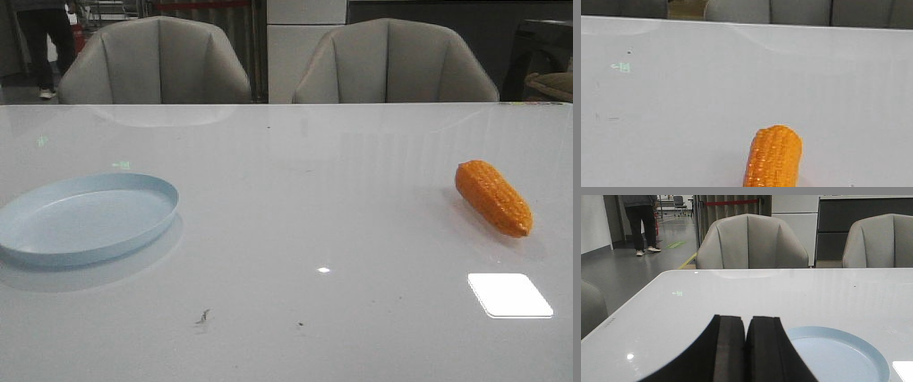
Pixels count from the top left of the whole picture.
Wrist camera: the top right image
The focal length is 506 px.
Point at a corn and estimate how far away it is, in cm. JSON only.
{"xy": [774, 169], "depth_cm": 41.0}
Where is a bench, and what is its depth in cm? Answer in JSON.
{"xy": [598, 183], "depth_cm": 45.8}
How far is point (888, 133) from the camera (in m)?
0.550
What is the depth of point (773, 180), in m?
0.397
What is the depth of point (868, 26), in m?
1.035
